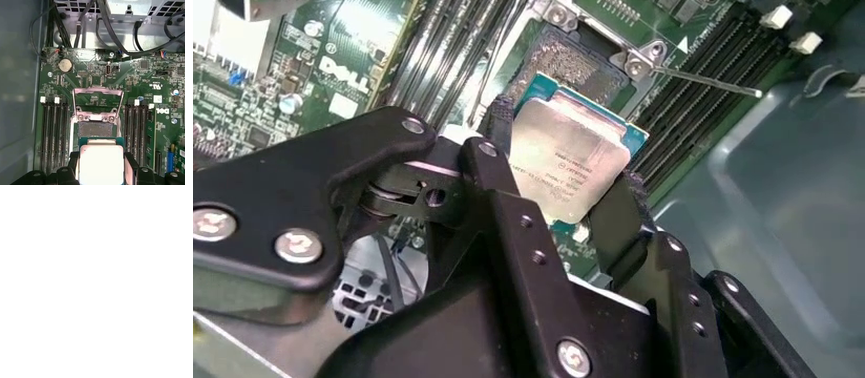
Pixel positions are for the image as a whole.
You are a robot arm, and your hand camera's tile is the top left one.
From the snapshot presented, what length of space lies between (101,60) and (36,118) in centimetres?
13.3

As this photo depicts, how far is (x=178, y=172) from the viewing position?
10.3cm

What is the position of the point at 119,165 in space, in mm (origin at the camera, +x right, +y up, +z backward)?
(26, -69, -144)

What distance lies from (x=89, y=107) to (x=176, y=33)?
19.2cm

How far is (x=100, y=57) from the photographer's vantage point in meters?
0.241

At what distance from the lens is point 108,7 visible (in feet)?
0.531

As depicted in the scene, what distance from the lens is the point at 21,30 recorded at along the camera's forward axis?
174 millimetres

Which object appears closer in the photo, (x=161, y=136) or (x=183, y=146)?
(x=183, y=146)

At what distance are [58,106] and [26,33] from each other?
10.7 centimetres

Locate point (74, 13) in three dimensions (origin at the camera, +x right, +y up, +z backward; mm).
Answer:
(-31, 132, -258)

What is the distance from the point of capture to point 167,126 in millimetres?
233

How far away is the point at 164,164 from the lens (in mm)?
229

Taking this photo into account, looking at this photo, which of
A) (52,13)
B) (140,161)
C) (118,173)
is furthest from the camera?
(52,13)

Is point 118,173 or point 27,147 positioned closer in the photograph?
point 118,173

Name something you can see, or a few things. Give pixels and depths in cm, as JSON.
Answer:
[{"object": "cpu", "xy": [101, 162], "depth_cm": 14.4}, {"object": "open socket", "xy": [95, 129], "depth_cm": 23.0}]

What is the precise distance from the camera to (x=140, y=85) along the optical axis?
238 mm

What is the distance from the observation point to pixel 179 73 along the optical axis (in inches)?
9.39

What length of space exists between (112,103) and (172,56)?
12.2 cm
